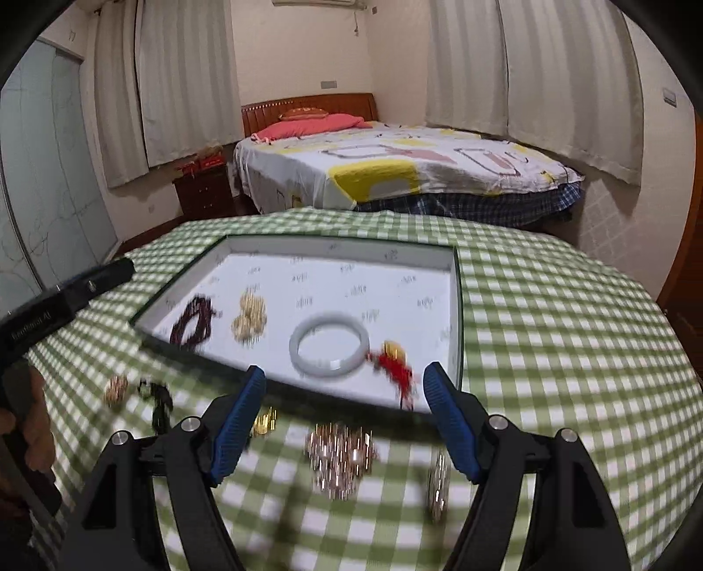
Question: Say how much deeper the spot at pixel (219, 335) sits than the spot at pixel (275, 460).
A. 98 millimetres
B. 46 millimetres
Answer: A.

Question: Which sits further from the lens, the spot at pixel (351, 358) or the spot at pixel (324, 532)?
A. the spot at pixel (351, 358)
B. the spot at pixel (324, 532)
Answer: A.

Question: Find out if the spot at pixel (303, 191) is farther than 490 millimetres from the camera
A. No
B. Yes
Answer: B.

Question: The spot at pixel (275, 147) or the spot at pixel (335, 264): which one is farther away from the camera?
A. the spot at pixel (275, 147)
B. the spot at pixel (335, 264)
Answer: A.

